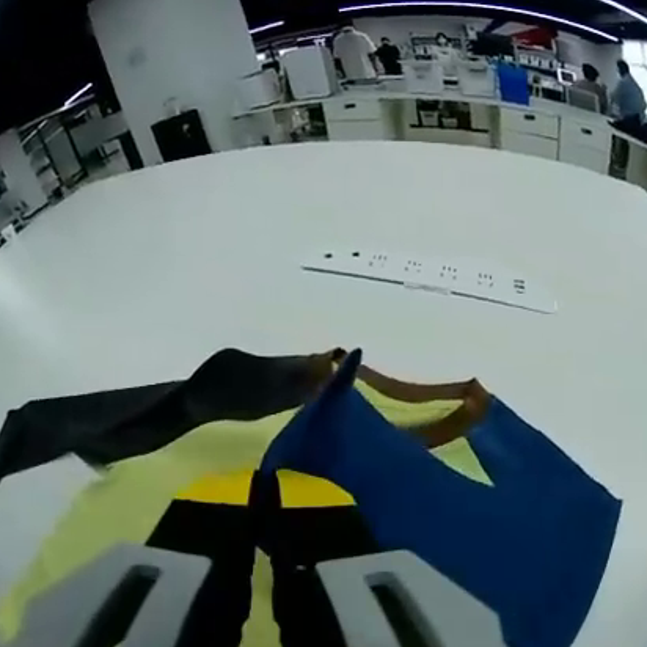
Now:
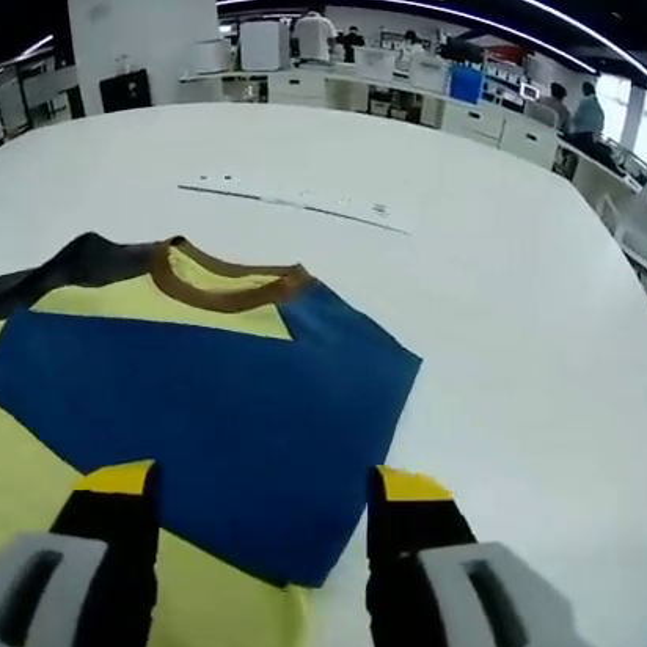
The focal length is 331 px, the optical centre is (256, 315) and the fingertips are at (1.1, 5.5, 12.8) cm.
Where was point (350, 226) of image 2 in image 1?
[499, 313]
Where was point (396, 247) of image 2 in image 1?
[545, 333]
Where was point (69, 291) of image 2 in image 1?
[221, 428]
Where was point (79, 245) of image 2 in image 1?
[220, 366]
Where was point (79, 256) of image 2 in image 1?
[224, 380]
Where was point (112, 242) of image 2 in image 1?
[255, 356]
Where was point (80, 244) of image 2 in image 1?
[221, 364]
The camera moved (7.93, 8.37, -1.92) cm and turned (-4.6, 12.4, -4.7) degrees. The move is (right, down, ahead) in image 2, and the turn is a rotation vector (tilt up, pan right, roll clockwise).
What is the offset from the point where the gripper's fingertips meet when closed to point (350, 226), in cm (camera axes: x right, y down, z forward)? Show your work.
Match in image 1: (499, 313)
Lens distortion: too large to triangulate
Estimated depth ≈ 32.4 cm
Right of the camera ≈ 9.7 cm
Down from the camera ≈ -9.2 cm
Offset = (right, down, depth) − fingertips = (9.7, -9.2, 32.4) − (1.1, 5.5, 12.8) = (8.6, -14.7, 19.6) cm
Between the fingers? no
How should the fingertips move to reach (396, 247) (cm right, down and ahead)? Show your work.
Match in image 1: (545, 333)
Lens distortion: too large to triangulate
Estimated depth ≈ 29.7 cm
Right of the camera ≈ 13.6 cm
Down from the camera ≈ -6.6 cm
Offset = (right, down, depth) − fingertips = (13.6, -6.6, 29.7) − (1.1, 5.5, 12.8) = (12.5, -12.1, 16.9) cm
Between the fingers? no
